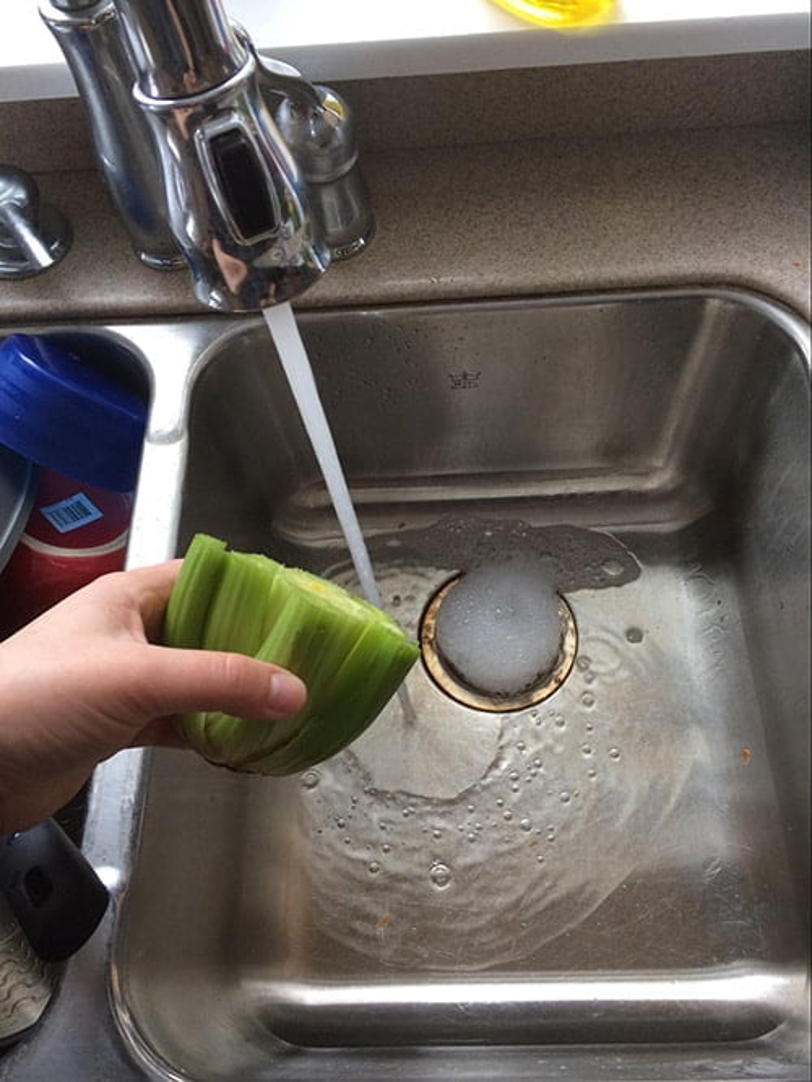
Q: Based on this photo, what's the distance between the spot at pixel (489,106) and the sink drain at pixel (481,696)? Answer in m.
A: 0.433
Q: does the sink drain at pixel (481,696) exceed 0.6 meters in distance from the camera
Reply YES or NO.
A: YES
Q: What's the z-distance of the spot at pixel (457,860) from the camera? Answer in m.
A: 0.943
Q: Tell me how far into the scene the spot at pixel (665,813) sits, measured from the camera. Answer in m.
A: 0.946
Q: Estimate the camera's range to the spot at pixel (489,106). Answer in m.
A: 1.007
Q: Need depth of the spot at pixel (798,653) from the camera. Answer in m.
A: 0.917
